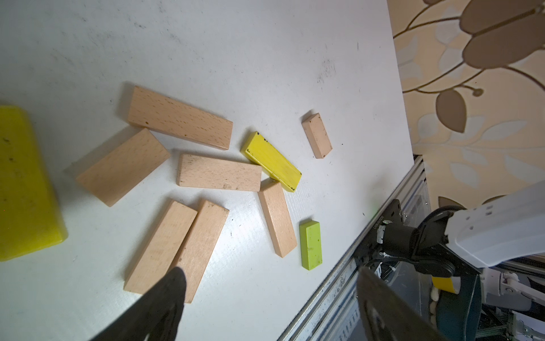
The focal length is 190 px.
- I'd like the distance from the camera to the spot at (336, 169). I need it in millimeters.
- 327mm
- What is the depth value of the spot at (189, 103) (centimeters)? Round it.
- 19cm
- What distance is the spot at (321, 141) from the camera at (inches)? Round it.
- 11in
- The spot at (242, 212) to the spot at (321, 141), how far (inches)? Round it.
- 6in
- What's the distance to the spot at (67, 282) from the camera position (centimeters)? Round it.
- 14cm
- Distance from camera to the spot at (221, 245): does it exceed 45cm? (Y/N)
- N
